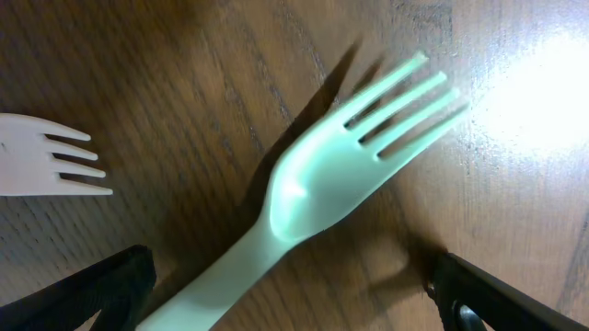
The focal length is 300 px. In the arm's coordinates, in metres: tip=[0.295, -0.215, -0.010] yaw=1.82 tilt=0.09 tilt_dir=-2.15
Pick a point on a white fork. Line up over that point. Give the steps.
White fork: pixel (46, 165)
Where the gripper would land: (292, 263)
Error right in the picture ≈ -0.076 m
Error up in the picture ≈ 0.033 m
Picture right, in the arm's axes = (cos(yaw), sin(yaw)) = (cos(1.82), sin(1.82)) = (-0.247, 0.969)
Picture up, in the arm's axes = (-sin(yaw), cos(yaw)) = (-0.969, -0.247)
Move = error right × picture right + error up × picture up = -0.076 × (-0.247, 0.969) + 0.033 × (-0.969, -0.247) = (-0.013, -0.082) m
New position = tip + move = (0.295, -0.215) + (-0.013, -0.082) = (0.282, -0.297) m
Distance to move = √((-0.013)² + (-0.082)²) = 0.083 m
Lined up already (within 0.02 m)? 0.083 ≥ 0.02, so no
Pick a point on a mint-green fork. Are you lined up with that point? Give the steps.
Mint-green fork: pixel (350, 175)
Where the gripper would land: (292, 263)
Error right in the picture ≈ 0.016 m
Error up in the picture ≈ 0.034 m
Picture right, in the arm's axes = (cos(yaw), sin(yaw)) = (cos(1.82), sin(1.82)) = (-0.247, 0.969)
Picture up, in the arm's axes = (-sin(yaw), cos(yaw)) = (-0.969, -0.247)
Move = error right × picture right + error up × picture up = 0.016 × (-0.247, 0.969) + 0.034 × (-0.969, -0.247) = (-0.037, 0.007) m
New position = tip + move = (0.295, -0.215) + (-0.037, 0.007) = (0.258, -0.208) m
Distance to move = √((-0.037)² + 0.007²) = 0.038 m
Lined up (within 0.02 m)? 0.038 ≥ 0.02, so no
